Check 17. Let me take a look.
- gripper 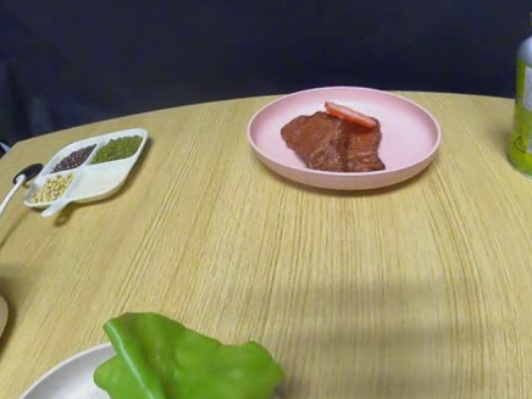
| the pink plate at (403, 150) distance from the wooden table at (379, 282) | 18.4 cm |
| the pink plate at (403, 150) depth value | 40.1 cm |
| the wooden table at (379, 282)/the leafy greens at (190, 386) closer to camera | The leafy greens |
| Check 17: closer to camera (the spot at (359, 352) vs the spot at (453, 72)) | The spot at (359, 352) |
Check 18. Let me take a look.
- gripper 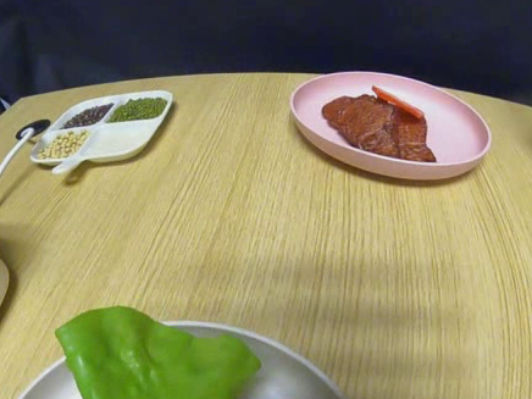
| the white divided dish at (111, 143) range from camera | 41.6 cm |
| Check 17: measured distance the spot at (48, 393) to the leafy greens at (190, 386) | 14.1 cm |
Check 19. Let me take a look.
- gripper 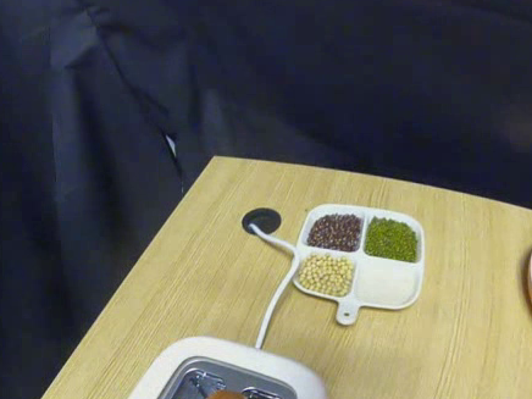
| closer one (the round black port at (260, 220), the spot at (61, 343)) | The round black port at (260, 220) |
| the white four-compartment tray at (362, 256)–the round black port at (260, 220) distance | 16.9 cm |
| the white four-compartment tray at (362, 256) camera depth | 47.5 cm |
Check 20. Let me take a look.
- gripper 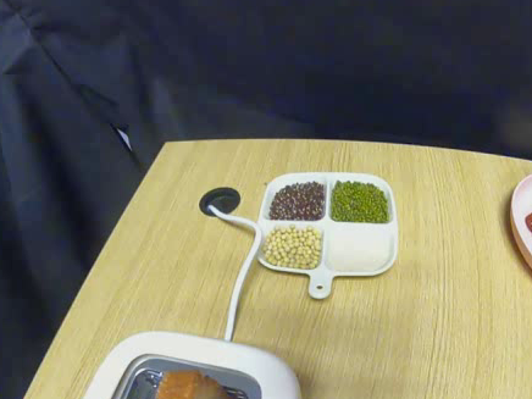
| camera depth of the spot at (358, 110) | 68.0 cm |
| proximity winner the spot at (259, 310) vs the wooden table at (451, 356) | The wooden table at (451, 356) |
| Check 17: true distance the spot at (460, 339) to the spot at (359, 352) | 7.2 cm |
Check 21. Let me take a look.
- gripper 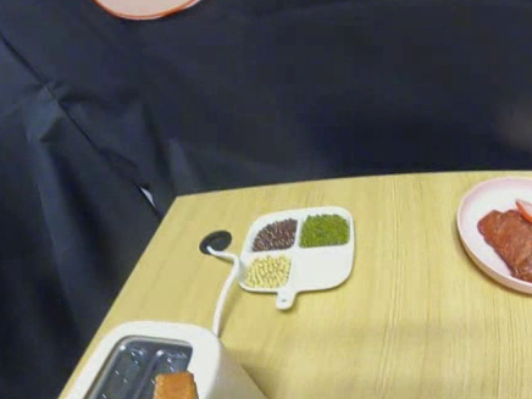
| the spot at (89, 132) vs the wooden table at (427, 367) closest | The wooden table at (427, 367) |
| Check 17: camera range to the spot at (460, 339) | 23.0 cm |
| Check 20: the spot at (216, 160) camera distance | 62.2 cm |
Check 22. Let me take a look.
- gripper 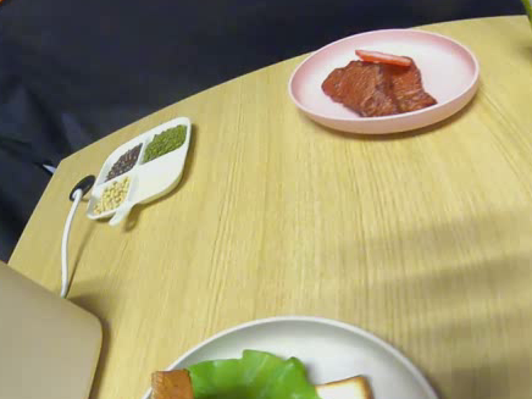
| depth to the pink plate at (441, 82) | 36.3 cm |
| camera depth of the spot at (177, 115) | 60.5 cm |
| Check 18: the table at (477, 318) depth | 23.0 cm |
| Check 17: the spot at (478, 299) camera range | 25.2 cm |
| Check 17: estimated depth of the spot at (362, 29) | 55.6 cm |
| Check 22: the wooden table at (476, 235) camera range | 24.8 cm |
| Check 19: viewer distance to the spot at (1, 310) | 63.7 cm |
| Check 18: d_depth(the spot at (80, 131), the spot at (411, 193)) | 11.8 cm |
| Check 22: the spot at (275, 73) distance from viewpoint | 55.6 cm |
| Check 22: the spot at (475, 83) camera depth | 31.0 cm |
